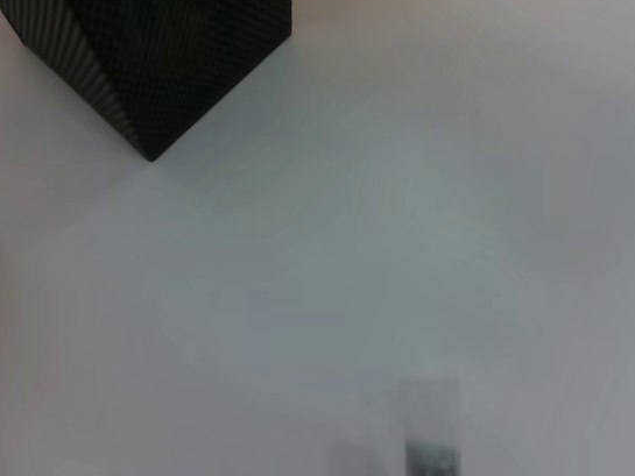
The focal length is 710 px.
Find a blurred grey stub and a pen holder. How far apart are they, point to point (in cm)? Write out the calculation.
Blurred grey stub: pixel (431, 435), depth: about 20.8 cm
Pen holder: pixel (166, 22), depth: about 18.9 cm
Offset in the image plane: about 13.8 cm
Depth offset = 20.8 - 18.9 = 1.9 cm
Straight-line distance = sqrt(offset in the image plane^2 + depth offset^2) = sqrt(13.8^2 + 1.9^2) = 13.9 cm
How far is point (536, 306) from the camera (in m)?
0.220
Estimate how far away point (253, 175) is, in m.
0.239
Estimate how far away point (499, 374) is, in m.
0.213
